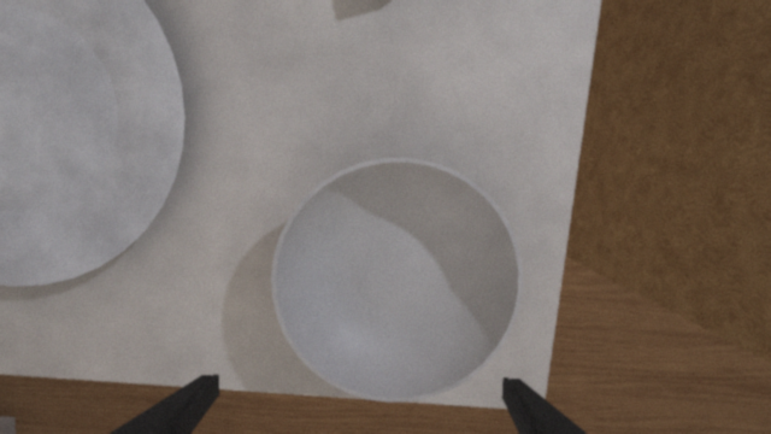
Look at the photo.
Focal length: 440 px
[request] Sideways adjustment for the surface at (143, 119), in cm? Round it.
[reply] It's 17cm left.
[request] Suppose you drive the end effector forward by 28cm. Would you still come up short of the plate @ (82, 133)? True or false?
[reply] False
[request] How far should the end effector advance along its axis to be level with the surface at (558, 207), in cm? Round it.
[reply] Around 19cm to go.
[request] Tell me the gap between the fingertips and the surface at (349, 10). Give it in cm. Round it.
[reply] It measures 27cm.
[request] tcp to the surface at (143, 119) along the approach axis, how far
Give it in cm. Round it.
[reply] Still 17cm.
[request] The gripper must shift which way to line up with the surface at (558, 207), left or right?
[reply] It's right for the surface at (558, 207).
